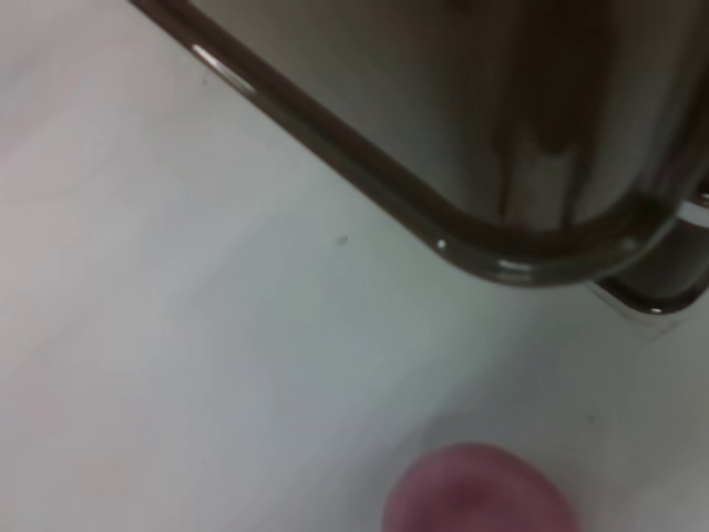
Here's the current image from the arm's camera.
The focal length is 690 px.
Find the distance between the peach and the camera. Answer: That's 26.1 centimeters.
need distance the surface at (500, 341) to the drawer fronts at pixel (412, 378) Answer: I can't tell, because I don't see any drawer fronts.
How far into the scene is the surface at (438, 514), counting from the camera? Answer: It's roughly 26.0 centimeters from the lens.
